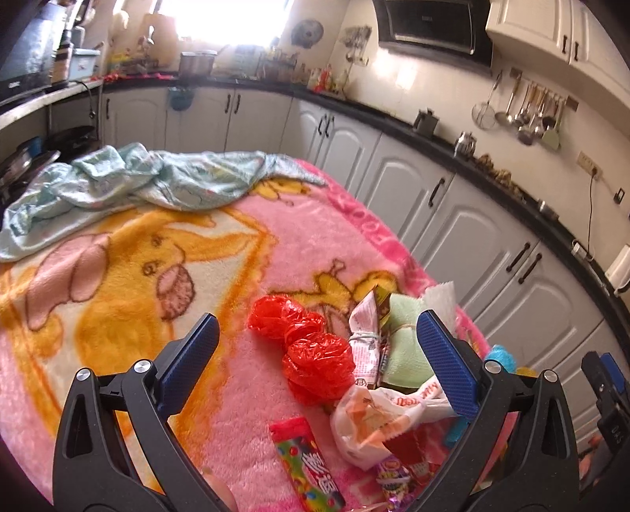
Tell me the distance between the spot at (298, 102) and the spot at (391, 379). Give it in centimeters. Digits only. -> 164.3
Tell me the distance between the spot at (442, 254) and the spot at (384, 448). Give it in centimeters. Digits only. -> 85.9
Tell me the distance between the spot at (325, 225) and the spot at (179, 286). Give it in centimeters. Digits only. -> 27.3
If I'm looking through this camera, how far away is the spot at (298, 102)? Give it in centimeters. Digits only. -> 140.5
